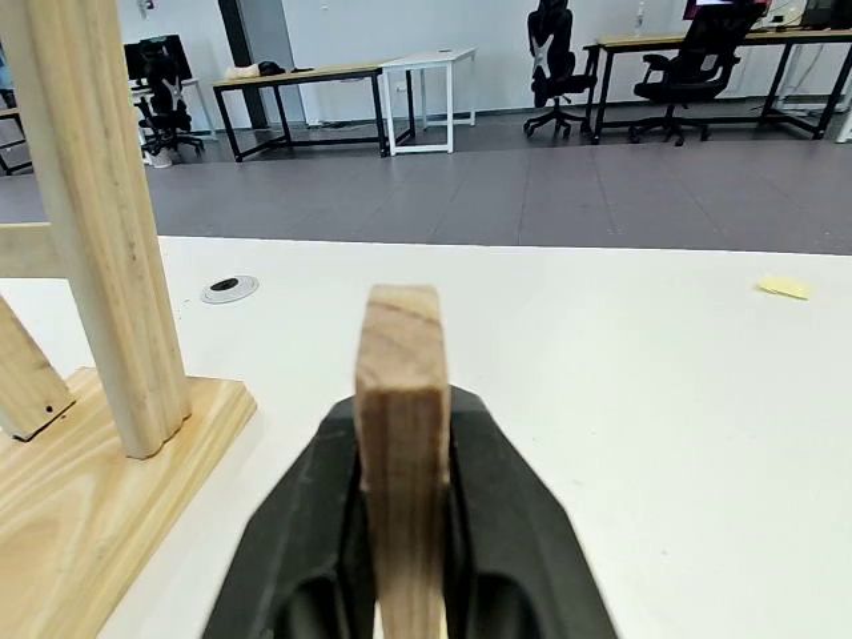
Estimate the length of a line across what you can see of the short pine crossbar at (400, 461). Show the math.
Physical size ≈ 1.4 cm
Opposite edges: (360, 461), (449, 461)
Apparent size = 449 - 360 = 89 px
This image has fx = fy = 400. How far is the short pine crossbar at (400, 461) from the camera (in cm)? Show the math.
Depth = focal length * physical size / apparent size = 400 * 1.4 / 89 = 6.3 cm
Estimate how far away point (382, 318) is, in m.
0.07
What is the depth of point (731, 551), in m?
0.18
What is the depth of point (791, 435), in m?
0.22
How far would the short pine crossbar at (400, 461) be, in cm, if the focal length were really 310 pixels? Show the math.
Depth = focal length * physical size / apparent size = 310 * 1.4 / 89 = 4.9 cm
